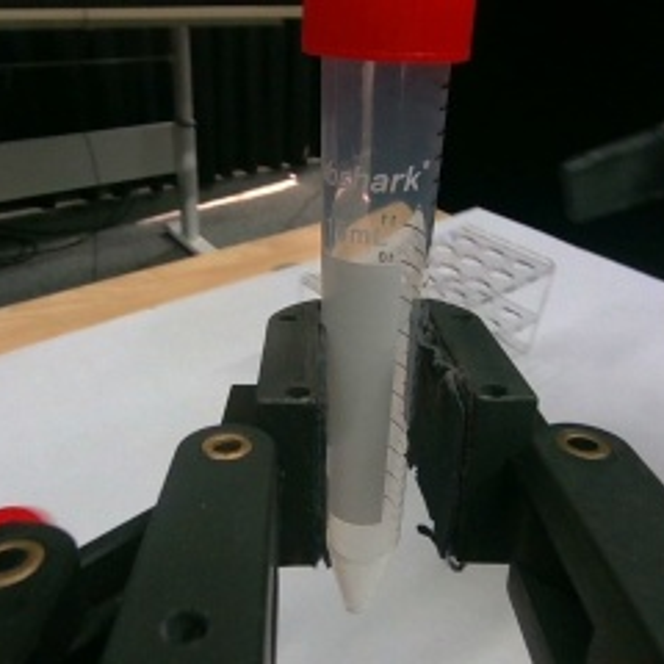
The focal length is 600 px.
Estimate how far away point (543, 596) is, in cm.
7.0
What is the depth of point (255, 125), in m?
2.469
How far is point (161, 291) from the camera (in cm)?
52.1
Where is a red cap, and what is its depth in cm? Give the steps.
Position in the image: (388, 31)
Endpoints: (302, 31), (471, 31)
Apparent size = 471 - 302 = 169 px
True size ≈ 2.0 cm
Depth = focal length · true size / apparent size = 600 · 2.0 / 169 = 7.1 cm
